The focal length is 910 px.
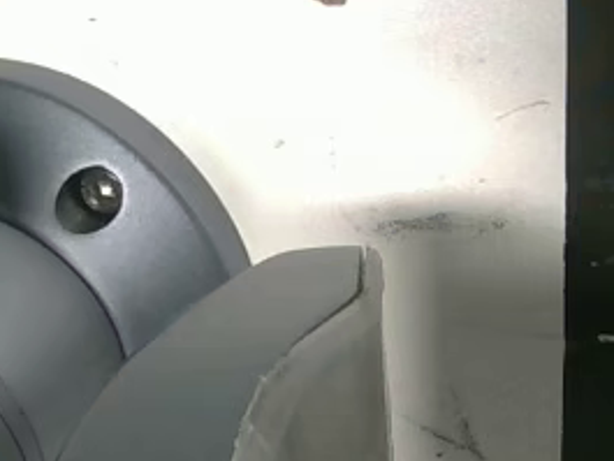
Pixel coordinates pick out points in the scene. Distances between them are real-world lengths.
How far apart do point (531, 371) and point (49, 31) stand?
0.117m

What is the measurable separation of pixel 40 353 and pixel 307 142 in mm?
63

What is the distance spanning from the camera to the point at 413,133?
17.0 cm

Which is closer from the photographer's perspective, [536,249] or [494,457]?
[536,249]

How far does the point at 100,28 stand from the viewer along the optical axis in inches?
7.09

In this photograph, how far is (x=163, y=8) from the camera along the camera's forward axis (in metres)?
0.174

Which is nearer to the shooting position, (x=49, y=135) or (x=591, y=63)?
(x=591, y=63)

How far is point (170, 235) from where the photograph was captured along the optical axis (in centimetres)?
18.0

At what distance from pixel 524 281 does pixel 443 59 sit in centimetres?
4.6

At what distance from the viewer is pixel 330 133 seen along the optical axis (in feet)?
0.574

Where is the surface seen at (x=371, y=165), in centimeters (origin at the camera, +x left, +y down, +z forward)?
(-1.3, -1.2, 17.5)

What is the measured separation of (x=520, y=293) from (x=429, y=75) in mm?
46

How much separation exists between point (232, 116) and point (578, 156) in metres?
0.066

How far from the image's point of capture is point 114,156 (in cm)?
17.7

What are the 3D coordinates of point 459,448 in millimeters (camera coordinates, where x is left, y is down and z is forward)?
(-34, 49, 197)

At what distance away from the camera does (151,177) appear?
178 millimetres

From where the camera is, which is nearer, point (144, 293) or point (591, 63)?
point (591, 63)

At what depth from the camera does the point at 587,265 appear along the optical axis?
17.0 cm

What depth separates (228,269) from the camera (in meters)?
0.184

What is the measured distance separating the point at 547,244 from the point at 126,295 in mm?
82

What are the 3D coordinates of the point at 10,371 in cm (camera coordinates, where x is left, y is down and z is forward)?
(5.0, 2.4, 15.4)
